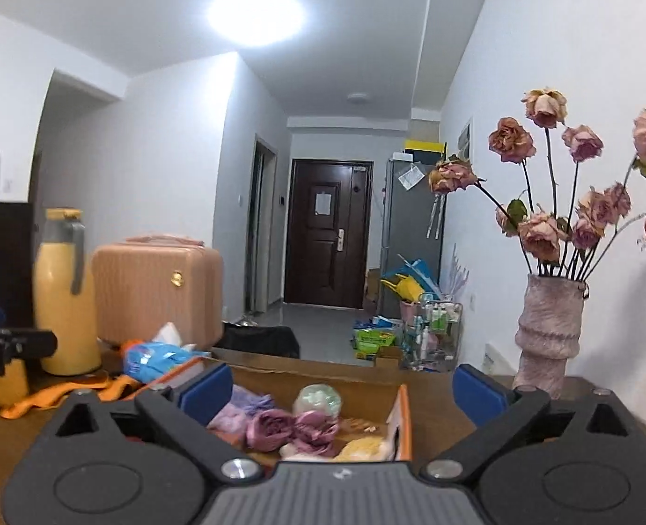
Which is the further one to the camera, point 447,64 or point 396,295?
point 396,295

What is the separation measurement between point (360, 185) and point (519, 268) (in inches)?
150.27

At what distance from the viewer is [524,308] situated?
22.89 inches

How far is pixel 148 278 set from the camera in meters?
0.652

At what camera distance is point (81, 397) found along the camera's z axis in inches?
2.82

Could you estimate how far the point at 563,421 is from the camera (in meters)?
0.065

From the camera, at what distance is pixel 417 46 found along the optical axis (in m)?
2.479

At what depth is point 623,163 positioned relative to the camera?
53.7 cm

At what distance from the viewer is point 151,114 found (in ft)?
9.654

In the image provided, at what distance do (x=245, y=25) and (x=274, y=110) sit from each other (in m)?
1.762

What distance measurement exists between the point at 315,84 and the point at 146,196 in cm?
215.1

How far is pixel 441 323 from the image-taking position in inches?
78.25

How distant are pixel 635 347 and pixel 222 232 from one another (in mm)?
3080

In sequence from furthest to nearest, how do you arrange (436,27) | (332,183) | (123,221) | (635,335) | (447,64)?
(332,183), (123,221), (447,64), (436,27), (635,335)

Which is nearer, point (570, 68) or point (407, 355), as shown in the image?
point (570, 68)

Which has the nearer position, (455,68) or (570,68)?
(570,68)

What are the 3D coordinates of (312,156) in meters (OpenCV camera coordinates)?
(-0.158, -1.546, 4.924)

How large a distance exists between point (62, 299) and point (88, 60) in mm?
3339

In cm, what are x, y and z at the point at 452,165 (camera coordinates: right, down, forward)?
(18.6, -14.4, 46.9)

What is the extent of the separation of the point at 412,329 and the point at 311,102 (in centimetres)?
308.9

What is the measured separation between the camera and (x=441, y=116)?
3338 mm

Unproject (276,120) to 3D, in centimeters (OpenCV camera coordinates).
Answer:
(-60.9, -184.0, 421.1)

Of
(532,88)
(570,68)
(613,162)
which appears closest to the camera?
(613,162)
